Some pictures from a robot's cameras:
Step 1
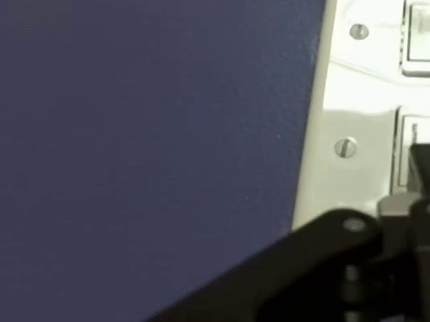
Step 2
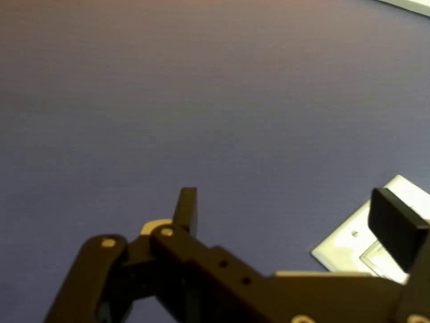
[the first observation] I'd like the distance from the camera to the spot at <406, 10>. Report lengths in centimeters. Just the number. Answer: 19.9
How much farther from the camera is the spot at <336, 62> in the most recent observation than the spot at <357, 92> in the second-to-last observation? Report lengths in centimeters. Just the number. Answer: 25.6
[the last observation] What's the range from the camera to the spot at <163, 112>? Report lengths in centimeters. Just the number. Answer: 38.2
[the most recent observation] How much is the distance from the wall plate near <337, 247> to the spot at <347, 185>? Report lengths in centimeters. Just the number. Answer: 6.8
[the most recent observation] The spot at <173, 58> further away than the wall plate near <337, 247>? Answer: yes
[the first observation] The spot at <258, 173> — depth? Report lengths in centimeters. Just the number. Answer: 19.0
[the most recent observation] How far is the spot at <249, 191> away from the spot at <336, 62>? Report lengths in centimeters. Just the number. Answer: 24.7
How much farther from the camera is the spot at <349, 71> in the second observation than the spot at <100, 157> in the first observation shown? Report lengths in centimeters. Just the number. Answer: 22.6
